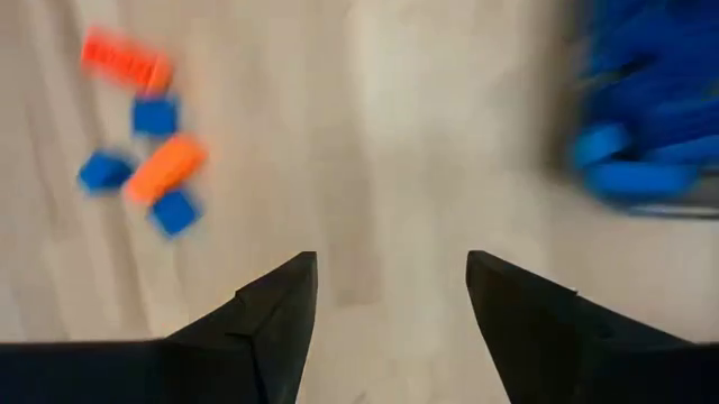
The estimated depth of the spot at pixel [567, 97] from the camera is 28.7 centimetres.
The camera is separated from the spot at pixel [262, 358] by 6.3 centimetres.
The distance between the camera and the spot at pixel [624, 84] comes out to 26.0 centimetres.
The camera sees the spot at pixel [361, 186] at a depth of 31.5 centimetres.
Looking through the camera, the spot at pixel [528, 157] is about 29.9 centimetres away.
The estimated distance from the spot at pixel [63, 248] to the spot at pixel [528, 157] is 43.7 centimetres.
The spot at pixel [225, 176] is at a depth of 32.5 centimetres.
